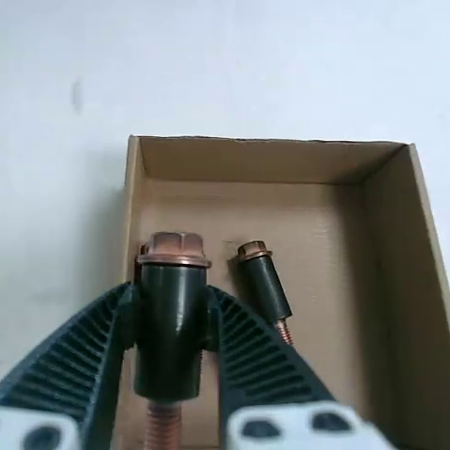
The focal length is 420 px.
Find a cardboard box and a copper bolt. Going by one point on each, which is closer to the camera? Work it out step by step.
Cardboard box: pixel (339, 209), depth ≈ 25.7 cm
Copper bolt: pixel (163, 416), depth ≈ 12.5 cm
Depths: 12.5 < 25.7
Closer to the camera: copper bolt
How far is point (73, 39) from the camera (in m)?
0.296
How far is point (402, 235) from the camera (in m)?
0.220
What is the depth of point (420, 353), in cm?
20.4
